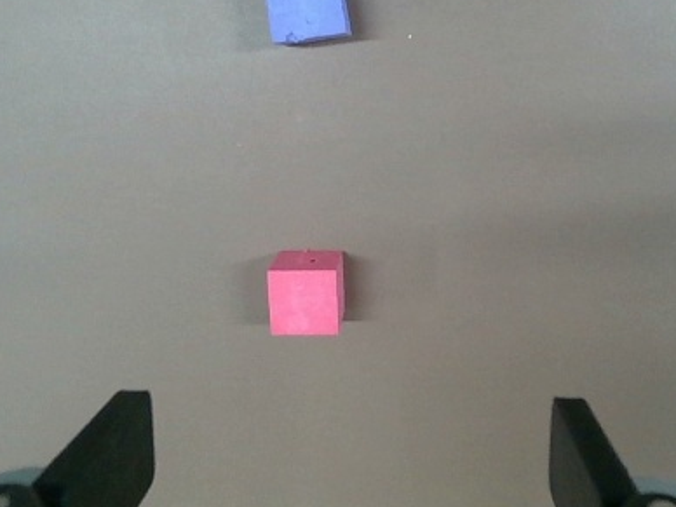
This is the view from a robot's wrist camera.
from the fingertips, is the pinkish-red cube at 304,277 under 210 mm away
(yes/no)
No.

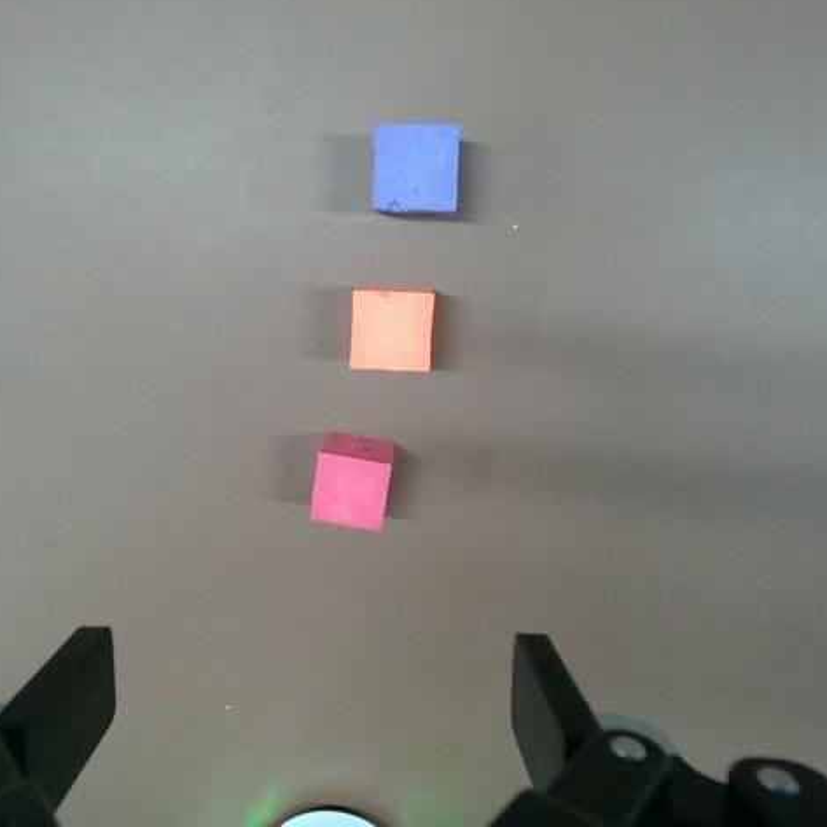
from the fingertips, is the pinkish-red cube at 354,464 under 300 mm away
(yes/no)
No.

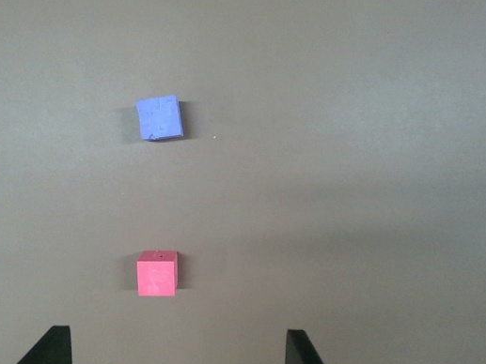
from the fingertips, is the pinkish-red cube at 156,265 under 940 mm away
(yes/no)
Yes.

